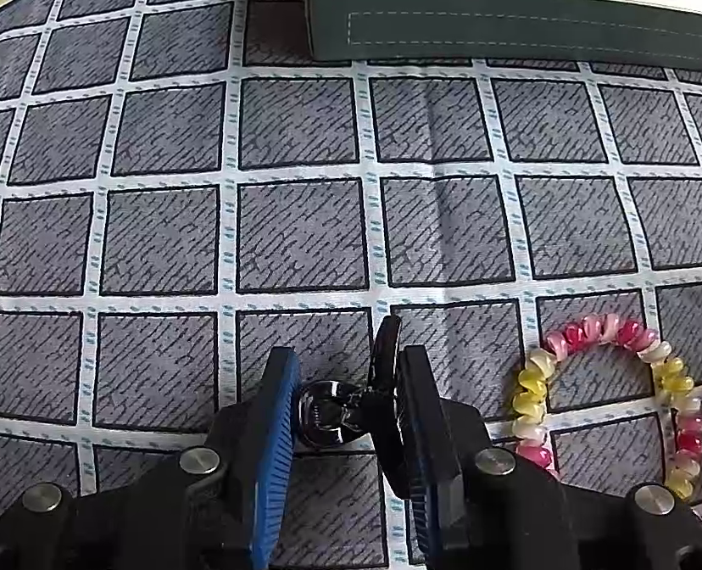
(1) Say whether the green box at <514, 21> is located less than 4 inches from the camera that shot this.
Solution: no
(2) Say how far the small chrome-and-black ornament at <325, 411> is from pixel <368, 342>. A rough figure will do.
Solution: I'd say 1 inch.
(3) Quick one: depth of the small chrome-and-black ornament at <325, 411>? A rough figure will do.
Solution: The depth is 5 inches.
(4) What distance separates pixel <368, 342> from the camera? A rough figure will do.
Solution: Roughly 6 inches from the viewpoint.
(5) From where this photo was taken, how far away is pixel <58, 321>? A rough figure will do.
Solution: It's about 6 inches away.
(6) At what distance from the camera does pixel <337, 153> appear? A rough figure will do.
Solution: Roughly 6 inches.
